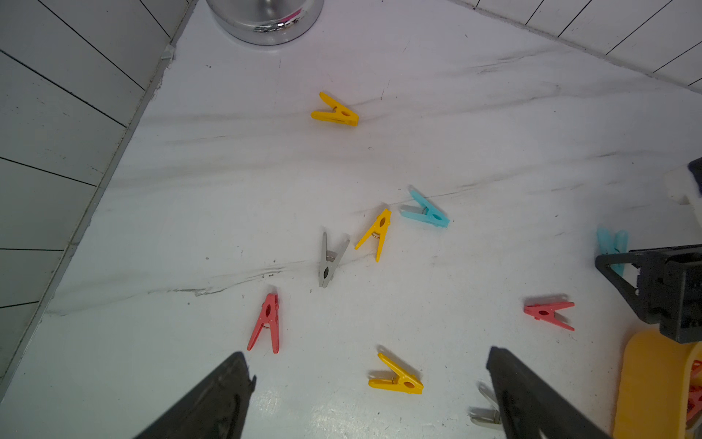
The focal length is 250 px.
Fingertips to the grey clothespin @ 330,258, what's the distance?
A. 18 inches
B. 7 inches
C. 11 inches
D. 28 inches
B
To center the gripper on the yellow clothespin @ 342,115, go left or right?
A. right
B. left
B
How deep is the yellow clothespin @ 342,115 relative to the fingertips, in the gripper's pointing direction?
A. 10 inches
B. 19 inches
A
